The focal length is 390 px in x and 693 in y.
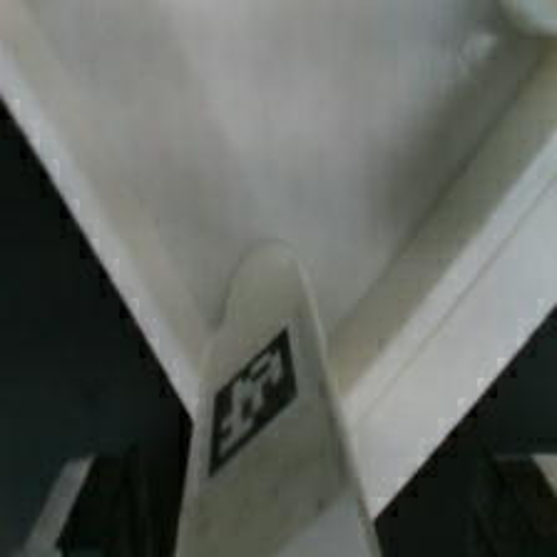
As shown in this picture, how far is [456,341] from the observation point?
0.399 feet

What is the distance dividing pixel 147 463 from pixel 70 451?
0.094ft

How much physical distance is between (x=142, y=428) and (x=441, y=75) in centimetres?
12.9

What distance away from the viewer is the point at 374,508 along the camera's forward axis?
131 mm

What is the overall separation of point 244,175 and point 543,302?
97mm

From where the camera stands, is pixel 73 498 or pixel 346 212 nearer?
pixel 73 498

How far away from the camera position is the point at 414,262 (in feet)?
0.44

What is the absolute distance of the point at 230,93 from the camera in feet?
0.42

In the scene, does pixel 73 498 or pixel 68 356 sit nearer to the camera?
pixel 73 498

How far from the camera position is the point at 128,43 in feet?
0.41

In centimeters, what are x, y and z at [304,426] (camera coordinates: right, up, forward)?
(0.4, -1.5, 7.0)

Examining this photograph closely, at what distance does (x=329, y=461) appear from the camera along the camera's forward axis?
0.205 ft

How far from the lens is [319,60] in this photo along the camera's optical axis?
0.13 meters

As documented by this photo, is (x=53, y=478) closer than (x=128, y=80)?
No

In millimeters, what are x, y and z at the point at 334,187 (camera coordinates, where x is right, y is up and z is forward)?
(18, 17, 137)

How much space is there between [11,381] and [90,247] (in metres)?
0.04

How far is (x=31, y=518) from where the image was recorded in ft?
0.51

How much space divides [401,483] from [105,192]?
105 millimetres

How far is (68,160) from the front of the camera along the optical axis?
105mm

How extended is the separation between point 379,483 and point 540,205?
0.224 feet

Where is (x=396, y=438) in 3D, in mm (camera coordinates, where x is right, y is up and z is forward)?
(37, -30, 127)

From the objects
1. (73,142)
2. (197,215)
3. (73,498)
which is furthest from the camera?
(197,215)

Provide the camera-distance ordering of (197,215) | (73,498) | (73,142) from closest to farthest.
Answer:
(73,498) < (73,142) < (197,215)
